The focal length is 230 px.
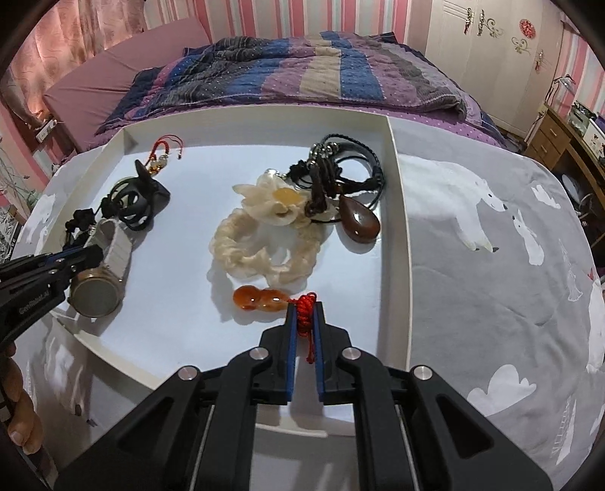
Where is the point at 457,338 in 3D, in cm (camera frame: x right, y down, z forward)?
(10.2, 6.0, 12.1)

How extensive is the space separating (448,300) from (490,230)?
0.287ft

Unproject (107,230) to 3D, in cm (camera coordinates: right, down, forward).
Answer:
(-17.0, -1.5, 14.8)

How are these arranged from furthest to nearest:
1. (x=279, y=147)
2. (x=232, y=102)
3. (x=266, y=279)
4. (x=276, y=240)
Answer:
1. (x=232, y=102)
2. (x=279, y=147)
3. (x=276, y=240)
4. (x=266, y=279)

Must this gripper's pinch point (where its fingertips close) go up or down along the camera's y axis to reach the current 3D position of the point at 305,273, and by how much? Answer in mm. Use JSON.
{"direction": "up", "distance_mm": 21}

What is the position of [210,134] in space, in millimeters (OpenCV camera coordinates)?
(-101, -123, 217)

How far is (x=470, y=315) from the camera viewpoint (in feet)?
0.42

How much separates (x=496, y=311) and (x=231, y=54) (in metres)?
1.74

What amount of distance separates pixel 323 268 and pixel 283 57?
1.44 metres

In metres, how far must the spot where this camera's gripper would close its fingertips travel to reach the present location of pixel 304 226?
0.06

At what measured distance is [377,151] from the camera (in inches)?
7.66

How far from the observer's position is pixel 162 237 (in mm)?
164

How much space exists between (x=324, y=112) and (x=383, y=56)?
148.0 centimetres

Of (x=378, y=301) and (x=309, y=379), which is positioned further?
(x=378, y=301)

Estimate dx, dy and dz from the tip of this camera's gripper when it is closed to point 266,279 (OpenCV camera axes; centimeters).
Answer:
(-2.3, -1.8, 0.6)

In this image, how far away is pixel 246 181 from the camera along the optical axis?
18.9 centimetres

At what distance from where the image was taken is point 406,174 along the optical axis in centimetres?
19.1

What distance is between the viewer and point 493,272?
140mm

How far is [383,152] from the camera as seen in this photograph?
18.5 cm

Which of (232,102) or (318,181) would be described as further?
(232,102)

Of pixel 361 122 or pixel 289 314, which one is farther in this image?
pixel 361 122

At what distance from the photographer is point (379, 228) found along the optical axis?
153 millimetres

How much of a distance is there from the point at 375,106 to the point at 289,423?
94.2 centimetres

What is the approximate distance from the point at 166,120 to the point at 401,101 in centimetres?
84.6

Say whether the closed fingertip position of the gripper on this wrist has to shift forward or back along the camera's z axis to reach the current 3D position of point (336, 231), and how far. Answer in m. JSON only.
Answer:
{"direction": "forward", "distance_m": 0.032}

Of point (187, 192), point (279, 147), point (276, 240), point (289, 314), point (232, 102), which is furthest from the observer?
point (232, 102)

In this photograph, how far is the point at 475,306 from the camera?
130 millimetres
